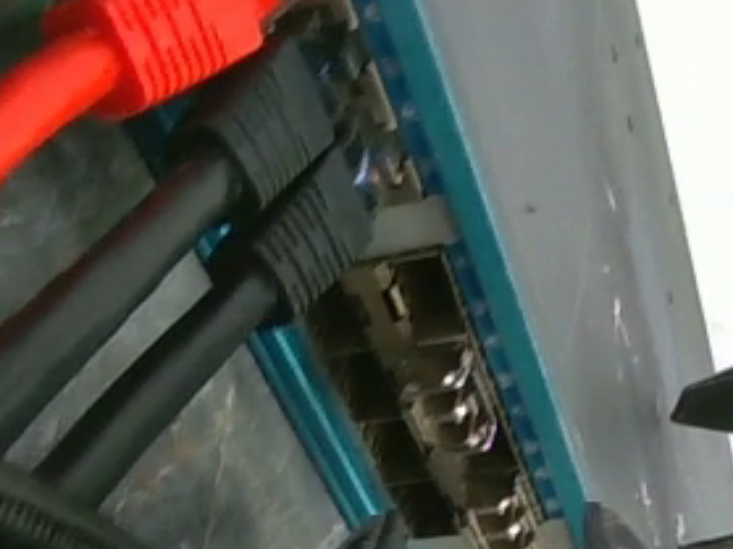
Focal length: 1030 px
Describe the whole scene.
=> A close, slightly blurry view shows a grey metal device with teal edging and a row of ports, some of them empty. One red and two black cables with ribbed plugs come in from the left towards the ports. A dark, marbled surface is visible behind the cables, and dark gripper tips show at the edges.
How far away from the viewer does the spot at [644, 513] sit, in cm?
=> Approximately 22.1 cm
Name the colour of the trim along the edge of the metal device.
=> The trim is teal blue.
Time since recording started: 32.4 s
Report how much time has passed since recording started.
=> 32.4 seconds
Please compute the straight-line distance between the red plug at [185, 6] and the spot at [563, 119]. In cm, please.
=> Approximately 11.9 cm
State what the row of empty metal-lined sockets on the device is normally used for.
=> Plugging in network cables
